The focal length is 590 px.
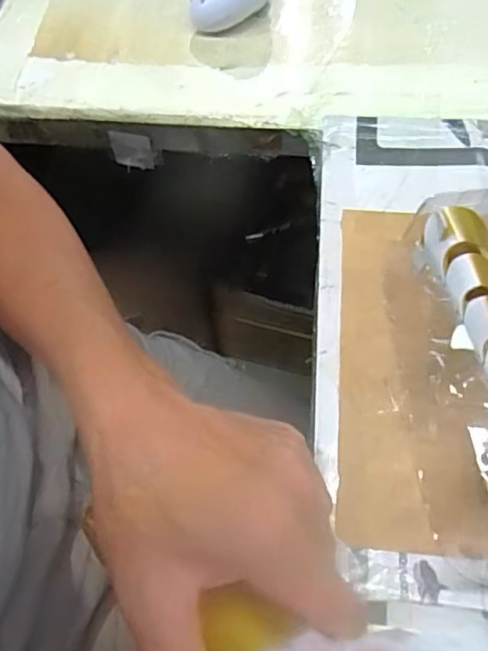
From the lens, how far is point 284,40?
46.5cm

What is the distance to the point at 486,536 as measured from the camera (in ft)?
1.038

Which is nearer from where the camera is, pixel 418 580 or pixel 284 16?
pixel 418 580

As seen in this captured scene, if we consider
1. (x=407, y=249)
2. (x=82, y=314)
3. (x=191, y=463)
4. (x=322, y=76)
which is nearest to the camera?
(x=191, y=463)

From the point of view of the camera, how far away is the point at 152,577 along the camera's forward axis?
9.48 inches

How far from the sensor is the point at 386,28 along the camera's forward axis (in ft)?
1.489

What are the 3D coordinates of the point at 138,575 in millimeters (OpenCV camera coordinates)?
(-42, 98, 243)

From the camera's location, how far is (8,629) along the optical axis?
1.352 ft

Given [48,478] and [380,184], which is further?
[48,478]

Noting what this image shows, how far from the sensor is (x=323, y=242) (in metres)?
0.393

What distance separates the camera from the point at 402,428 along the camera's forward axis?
34.3cm

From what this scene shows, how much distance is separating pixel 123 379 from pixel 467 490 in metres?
0.193

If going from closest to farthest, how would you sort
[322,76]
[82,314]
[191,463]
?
[191,463]
[82,314]
[322,76]

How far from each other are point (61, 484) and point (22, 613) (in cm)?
8.3

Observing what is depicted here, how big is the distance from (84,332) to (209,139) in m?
0.223

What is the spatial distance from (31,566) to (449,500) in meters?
0.288

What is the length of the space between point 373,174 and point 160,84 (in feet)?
0.588

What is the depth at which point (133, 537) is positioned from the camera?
245 mm

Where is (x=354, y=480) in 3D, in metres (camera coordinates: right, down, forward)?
(0.061, 0.085, 0.336)

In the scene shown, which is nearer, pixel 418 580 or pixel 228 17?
pixel 418 580

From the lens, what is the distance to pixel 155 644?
23.9cm

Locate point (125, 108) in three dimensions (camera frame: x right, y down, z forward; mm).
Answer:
(-90, -165, 429)

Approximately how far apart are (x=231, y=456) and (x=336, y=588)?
2.53 inches
